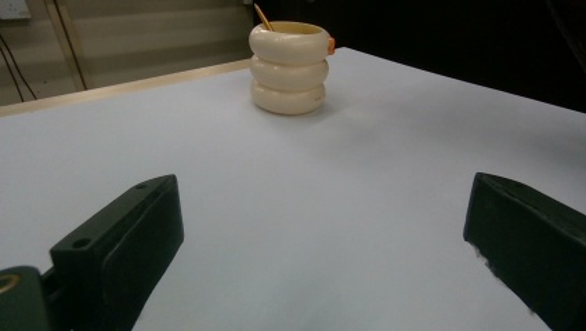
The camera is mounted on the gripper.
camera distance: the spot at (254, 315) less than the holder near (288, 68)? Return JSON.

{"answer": true}

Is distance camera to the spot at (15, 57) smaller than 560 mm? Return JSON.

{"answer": false}

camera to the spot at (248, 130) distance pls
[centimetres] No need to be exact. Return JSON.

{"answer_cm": 35}

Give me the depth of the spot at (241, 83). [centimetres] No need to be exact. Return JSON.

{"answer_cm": 47}

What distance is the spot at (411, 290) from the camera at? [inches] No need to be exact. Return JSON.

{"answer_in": 8}

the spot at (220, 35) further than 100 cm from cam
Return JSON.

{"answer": true}

